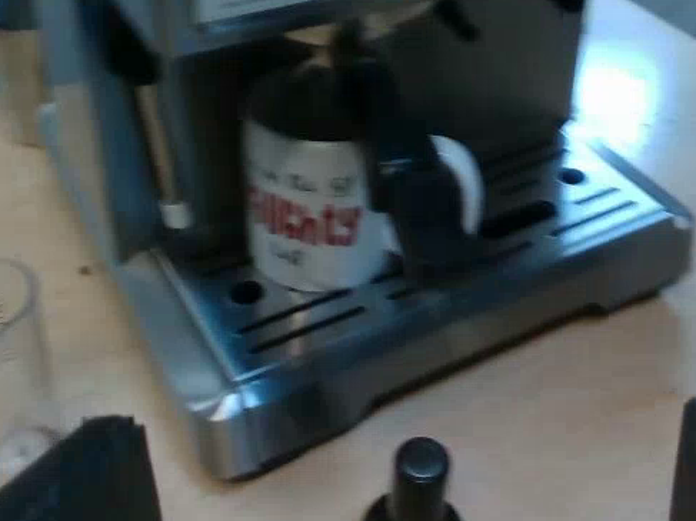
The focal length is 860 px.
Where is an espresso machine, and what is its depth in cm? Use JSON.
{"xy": [169, 10], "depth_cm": 28.0}
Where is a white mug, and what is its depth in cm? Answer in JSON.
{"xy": [317, 239], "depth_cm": 42.2}
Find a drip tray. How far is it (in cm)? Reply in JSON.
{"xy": [582, 234], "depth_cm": 50.0}
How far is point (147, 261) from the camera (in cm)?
46.4
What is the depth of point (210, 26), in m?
0.289
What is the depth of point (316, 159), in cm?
39.0
